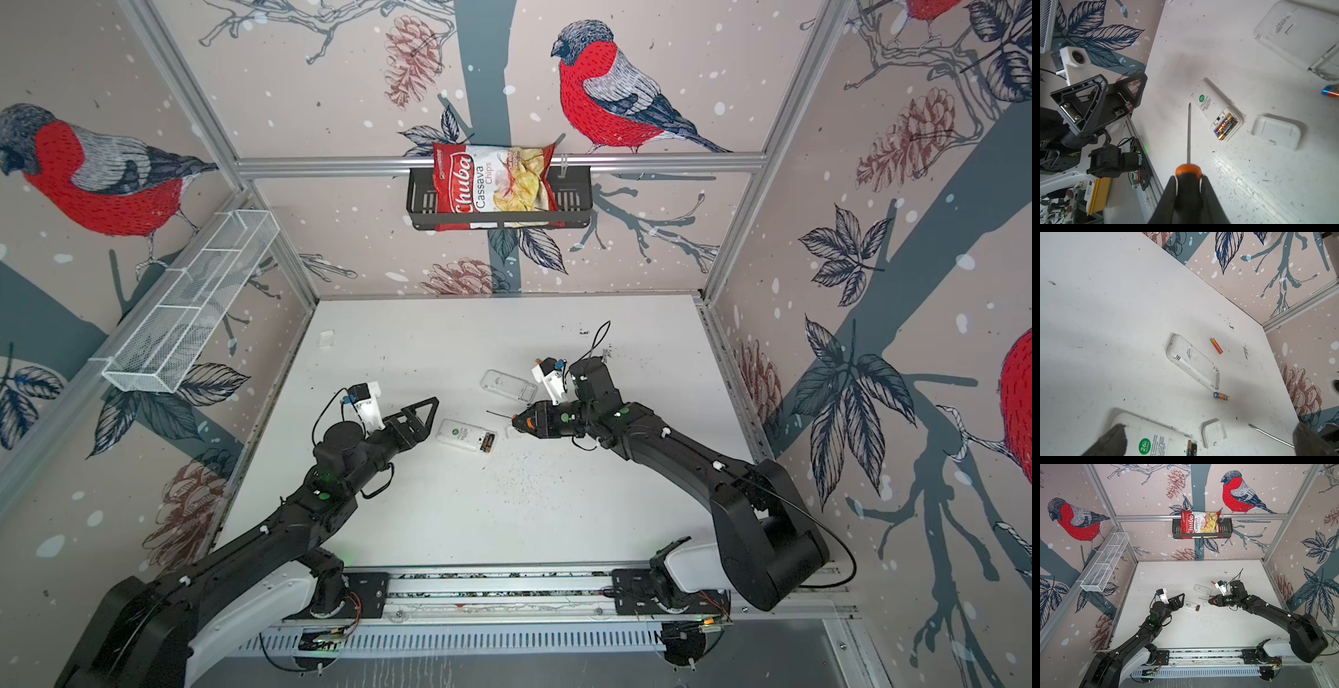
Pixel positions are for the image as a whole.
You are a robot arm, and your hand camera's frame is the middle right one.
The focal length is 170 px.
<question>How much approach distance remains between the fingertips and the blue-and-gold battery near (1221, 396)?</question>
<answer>about 20.0 cm</answer>
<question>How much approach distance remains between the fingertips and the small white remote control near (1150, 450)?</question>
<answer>about 5.9 cm</answer>
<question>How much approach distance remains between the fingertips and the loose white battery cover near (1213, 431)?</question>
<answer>about 13.6 cm</answer>
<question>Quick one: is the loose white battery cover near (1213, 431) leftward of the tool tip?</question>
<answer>nope</answer>
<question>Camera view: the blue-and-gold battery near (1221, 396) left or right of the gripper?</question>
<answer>right</answer>
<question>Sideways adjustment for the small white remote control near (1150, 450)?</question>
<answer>left 6.5 cm</answer>
